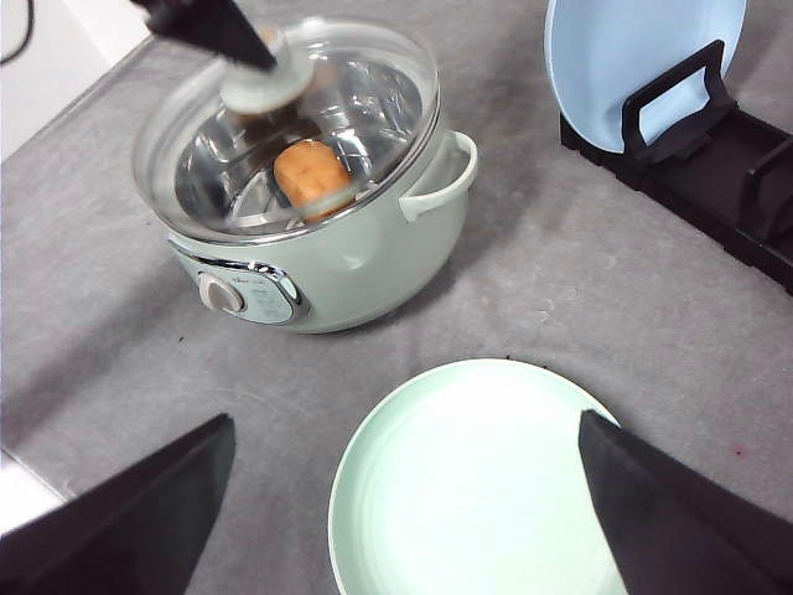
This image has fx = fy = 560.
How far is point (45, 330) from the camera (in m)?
0.57
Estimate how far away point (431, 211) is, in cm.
39.7
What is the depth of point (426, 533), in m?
0.36
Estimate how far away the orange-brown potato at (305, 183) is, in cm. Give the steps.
Actual size ≈ 5.7 cm
Edge pixels: (285, 197), (339, 161)
Apparent size = √((339 - 285)² + (197 - 161)²) = 65 px
Depth = focal length · actual size / apparent size = 560 · 5.7 / 65 = 49.1 cm
